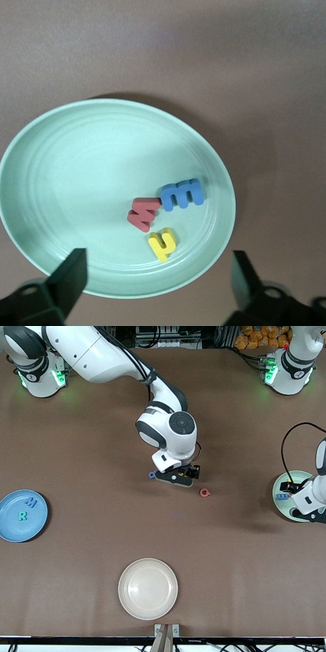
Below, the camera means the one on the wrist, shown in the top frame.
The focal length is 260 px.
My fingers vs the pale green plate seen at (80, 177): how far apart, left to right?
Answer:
76 mm left.
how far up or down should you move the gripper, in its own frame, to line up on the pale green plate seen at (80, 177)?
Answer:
46 mm up.
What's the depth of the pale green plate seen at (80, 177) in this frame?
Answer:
Around 233 mm.
